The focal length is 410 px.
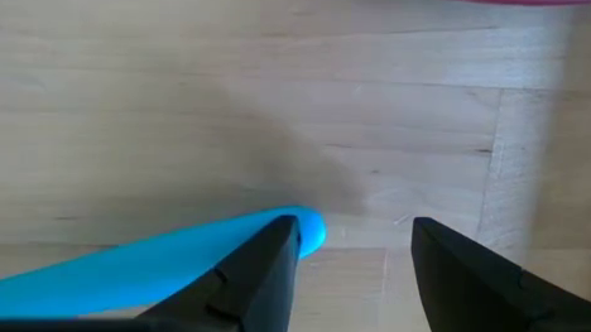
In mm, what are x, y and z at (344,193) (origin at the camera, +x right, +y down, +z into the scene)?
(13, 7, 107)

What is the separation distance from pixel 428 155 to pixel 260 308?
0.060 m

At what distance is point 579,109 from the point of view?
103 millimetres

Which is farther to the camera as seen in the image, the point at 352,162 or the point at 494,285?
the point at 352,162

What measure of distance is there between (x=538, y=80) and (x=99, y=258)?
119 millimetres

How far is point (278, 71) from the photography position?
98 mm

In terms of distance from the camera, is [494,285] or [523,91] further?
[523,91]

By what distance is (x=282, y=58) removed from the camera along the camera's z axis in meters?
0.097

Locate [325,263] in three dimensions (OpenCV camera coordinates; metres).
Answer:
(0.008, 0.027, 0.112)

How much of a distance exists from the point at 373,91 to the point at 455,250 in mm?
42

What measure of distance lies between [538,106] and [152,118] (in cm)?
9.7

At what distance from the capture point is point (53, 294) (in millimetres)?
104

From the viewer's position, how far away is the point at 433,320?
0.091 metres

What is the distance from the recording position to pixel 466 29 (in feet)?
0.316

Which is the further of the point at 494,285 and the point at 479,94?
the point at 479,94

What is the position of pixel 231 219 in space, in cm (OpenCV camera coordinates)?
(-1.6, 1.4, 10.6)

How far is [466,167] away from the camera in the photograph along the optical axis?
0.348 feet

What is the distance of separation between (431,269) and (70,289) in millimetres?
87

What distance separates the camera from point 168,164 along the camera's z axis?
103mm

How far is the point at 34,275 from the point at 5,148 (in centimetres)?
3.2

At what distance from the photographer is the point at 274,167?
0.104m
